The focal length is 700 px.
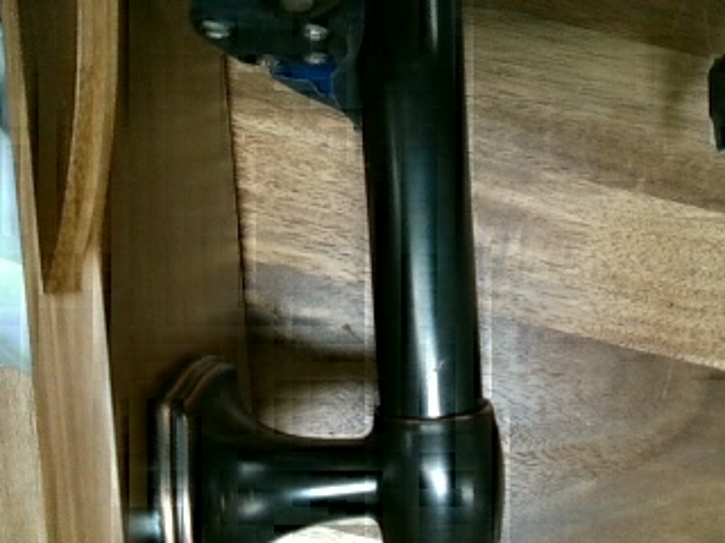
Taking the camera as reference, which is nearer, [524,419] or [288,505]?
[288,505]

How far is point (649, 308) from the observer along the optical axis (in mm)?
203

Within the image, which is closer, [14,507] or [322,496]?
[322,496]

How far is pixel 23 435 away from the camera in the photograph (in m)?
0.223

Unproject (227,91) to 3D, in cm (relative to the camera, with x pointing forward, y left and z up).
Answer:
(20.5, 3.9, 5.2)

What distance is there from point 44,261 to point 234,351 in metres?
0.074

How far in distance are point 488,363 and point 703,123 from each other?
9.5cm

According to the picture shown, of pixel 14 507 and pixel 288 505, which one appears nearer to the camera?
pixel 288 505

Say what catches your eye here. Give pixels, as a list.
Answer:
- bar handle (422,281)

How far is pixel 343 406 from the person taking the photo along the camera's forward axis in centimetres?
20.9

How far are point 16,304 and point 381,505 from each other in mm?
92

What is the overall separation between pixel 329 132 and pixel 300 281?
0.045 m

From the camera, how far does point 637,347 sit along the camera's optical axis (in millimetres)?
204

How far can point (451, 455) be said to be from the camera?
13.3cm

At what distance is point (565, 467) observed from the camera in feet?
0.678

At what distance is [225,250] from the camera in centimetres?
19.4

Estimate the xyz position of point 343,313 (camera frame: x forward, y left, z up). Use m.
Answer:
(0.208, 0.006, -0.012)

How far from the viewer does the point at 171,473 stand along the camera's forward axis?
13.9cm
